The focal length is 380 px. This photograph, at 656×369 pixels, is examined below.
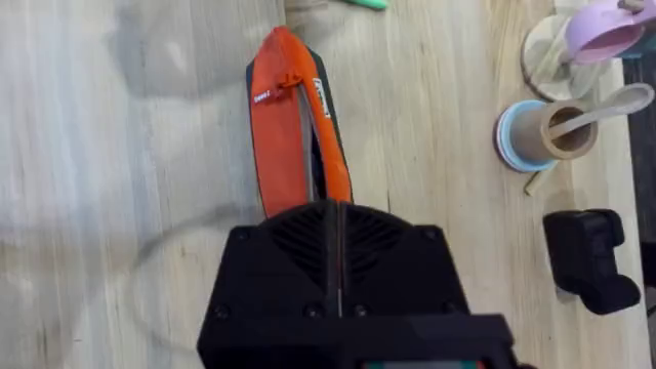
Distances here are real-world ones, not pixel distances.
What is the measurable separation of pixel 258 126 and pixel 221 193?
8.2 cm

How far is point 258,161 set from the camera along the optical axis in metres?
0.338

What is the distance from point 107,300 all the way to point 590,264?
0.473 m

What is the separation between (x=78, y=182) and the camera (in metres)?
0.343

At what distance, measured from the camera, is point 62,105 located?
34.2 centimetres

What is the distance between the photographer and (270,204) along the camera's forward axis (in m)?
0.335

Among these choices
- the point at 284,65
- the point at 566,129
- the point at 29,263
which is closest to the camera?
the point at 284,65

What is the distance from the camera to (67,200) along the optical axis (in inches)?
13.45

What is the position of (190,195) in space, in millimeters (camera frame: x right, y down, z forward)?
(-137, 15, 362)

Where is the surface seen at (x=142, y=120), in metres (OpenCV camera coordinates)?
(-0.179, -0.056, 0.354)

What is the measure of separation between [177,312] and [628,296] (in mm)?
444

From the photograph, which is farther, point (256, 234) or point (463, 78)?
point (463, 78)

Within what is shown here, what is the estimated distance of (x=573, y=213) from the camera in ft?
1.313

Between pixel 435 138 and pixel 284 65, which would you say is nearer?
pixel 284 65

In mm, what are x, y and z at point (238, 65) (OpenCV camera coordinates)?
(-93, -113, 372)

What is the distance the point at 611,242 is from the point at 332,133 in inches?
12.40

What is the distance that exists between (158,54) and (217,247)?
0.194m

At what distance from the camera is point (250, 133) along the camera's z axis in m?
0.373

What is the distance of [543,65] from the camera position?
0.427 meters

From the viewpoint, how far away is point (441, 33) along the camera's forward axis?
413 mm

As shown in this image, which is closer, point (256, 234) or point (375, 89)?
point (256, 234)

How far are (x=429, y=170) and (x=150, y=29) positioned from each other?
1.030 feet

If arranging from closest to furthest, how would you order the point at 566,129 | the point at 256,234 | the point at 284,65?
the point at 256,234, the point at 284,65, the point at 566,129
